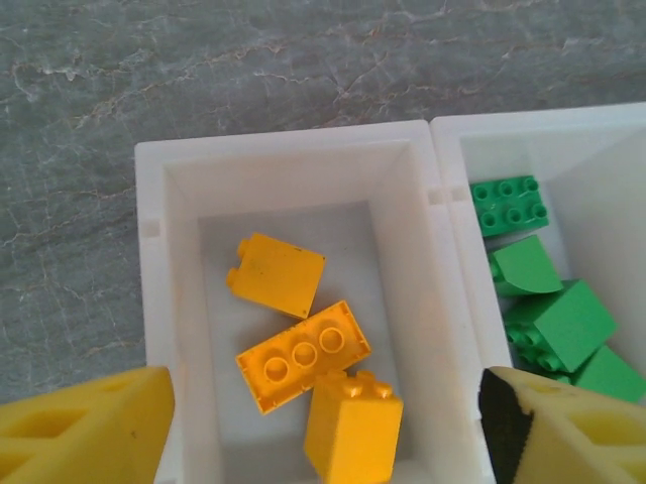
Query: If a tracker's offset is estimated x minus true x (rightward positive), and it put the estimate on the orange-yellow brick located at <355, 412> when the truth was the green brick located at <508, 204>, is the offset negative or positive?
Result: negative
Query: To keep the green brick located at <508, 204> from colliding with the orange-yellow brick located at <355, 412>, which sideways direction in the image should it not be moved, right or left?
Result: left
